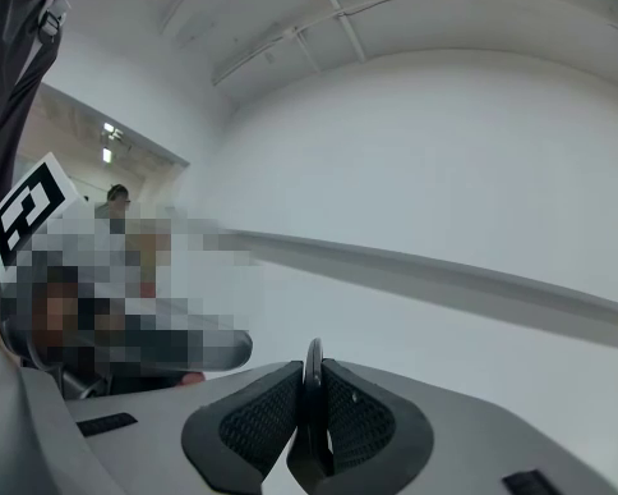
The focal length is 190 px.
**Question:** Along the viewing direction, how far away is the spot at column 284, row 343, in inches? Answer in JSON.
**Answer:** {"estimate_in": 33.3}

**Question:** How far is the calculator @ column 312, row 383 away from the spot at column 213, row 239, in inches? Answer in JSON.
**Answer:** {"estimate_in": 57.0}

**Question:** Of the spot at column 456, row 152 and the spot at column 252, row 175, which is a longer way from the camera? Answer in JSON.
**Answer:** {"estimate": "spot at column 252, row 175"}

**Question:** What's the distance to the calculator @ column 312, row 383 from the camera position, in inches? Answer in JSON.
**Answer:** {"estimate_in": 3.4}

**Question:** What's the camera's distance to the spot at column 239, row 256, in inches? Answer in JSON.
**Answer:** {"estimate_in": 45.8}

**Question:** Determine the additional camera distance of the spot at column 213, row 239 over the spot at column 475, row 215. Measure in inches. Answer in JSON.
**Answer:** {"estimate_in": 32.8}

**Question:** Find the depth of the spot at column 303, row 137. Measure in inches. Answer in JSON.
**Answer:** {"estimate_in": 40.0}

